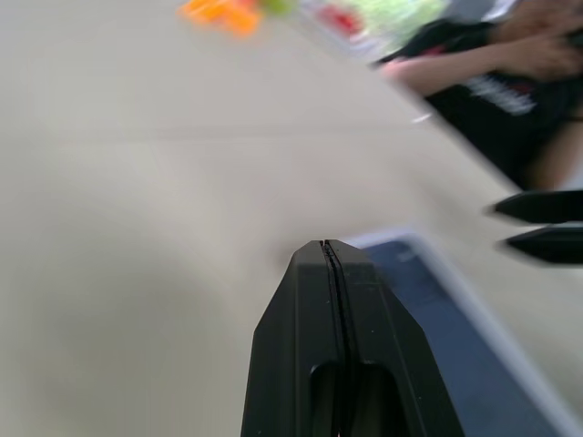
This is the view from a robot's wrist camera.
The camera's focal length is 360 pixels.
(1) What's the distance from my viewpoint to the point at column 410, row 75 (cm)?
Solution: about 87.9 centimetres
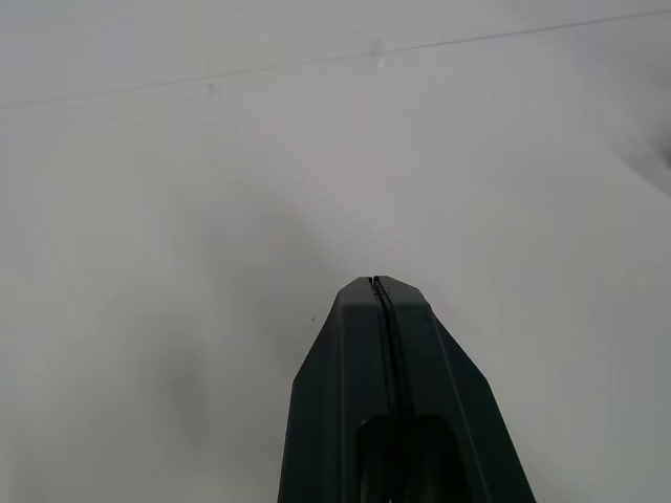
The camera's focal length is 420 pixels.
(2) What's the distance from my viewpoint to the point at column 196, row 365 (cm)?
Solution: about 13.7 centimetres
